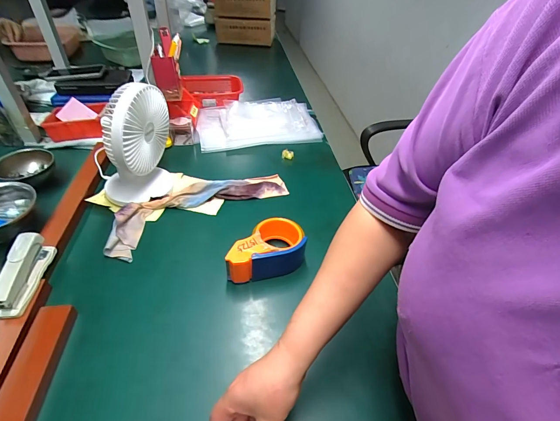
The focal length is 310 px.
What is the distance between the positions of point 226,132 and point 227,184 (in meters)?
0.215

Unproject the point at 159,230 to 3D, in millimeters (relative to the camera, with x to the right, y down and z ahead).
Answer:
(-233, 39, 606)

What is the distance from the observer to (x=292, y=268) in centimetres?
54.0

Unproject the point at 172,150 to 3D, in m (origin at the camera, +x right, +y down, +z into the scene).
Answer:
(-0.273, -0.154, 0.798)

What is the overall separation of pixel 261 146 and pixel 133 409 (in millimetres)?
619

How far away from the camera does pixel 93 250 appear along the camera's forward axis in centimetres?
56.4

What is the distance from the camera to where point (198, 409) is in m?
0.396

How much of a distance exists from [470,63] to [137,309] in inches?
19.79

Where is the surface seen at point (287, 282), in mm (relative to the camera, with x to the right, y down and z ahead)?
(12, 125, 541)

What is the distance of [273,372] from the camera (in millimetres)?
318

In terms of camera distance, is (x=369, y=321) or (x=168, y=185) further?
(x=168, y=185)

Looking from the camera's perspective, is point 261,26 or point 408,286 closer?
point 408,286

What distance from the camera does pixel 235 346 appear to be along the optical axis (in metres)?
0.447

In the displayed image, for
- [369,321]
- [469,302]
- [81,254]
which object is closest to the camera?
[469,302]

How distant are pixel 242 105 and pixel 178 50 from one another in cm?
23.1

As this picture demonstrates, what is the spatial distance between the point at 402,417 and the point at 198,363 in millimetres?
273

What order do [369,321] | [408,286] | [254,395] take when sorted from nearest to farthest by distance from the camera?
[408,286] < [254,395] < [369,321]

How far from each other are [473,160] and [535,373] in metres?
0.123

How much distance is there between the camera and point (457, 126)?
0.228 m

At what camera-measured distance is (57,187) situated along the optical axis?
69.8 centimetres

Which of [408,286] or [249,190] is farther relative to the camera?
[249,190]

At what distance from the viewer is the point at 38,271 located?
0.482m

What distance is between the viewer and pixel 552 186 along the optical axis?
15.8 centimetres
